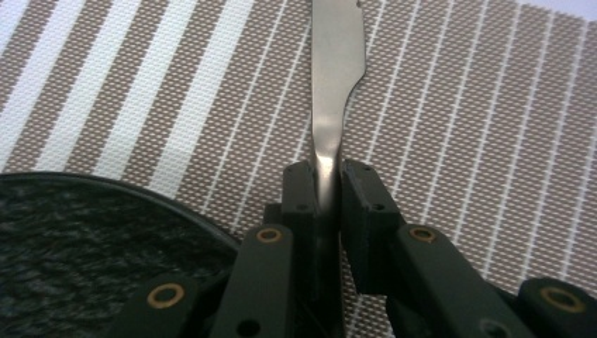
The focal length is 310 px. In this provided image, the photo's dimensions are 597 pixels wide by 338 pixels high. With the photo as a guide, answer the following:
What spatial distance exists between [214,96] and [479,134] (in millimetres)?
103

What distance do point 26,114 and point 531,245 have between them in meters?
0.199

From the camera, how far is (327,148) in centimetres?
9.5

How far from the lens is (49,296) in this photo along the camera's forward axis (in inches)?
3.80

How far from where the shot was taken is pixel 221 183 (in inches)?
4.51

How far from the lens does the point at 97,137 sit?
0.119 meters

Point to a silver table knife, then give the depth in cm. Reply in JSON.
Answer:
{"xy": [338, 64], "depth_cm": 9.8}

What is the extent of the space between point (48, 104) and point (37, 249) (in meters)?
0.060

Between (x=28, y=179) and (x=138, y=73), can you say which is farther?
(x=138, y=73)

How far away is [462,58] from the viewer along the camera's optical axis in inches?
4.73

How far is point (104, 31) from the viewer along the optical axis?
125mm

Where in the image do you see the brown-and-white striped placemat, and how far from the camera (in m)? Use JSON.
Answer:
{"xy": [456, 141], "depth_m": 0.115}

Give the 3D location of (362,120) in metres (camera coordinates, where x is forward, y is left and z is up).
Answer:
(0.117, -0.025, 0.018)

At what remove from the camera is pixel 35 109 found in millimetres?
121

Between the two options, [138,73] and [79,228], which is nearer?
[79,228]

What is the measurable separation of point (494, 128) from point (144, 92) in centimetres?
13.7

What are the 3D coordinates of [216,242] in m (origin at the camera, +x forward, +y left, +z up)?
(0.087, 0.023, -0.021)

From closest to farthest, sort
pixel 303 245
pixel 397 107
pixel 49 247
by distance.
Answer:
pixel 303 245
pixel 49 247
pixel 397 107

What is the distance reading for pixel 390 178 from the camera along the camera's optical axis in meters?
0.114
